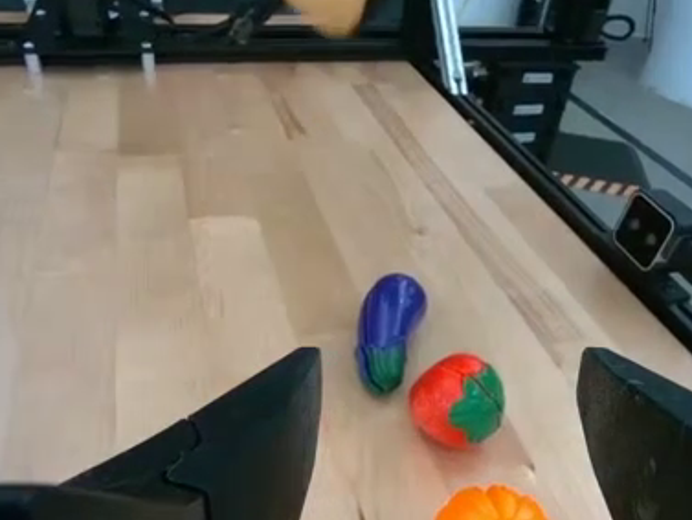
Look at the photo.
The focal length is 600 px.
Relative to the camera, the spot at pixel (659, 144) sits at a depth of 256.0 cm.
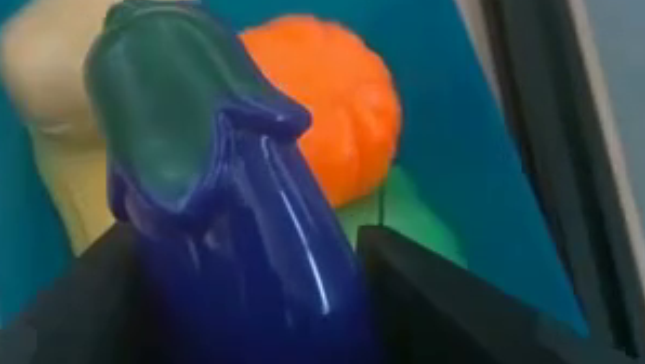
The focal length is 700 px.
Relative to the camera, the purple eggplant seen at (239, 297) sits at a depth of 8.3 cm.
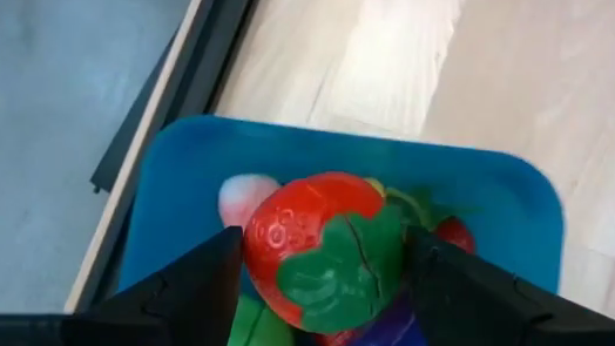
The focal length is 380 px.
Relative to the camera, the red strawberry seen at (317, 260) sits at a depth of 9.2 cm.
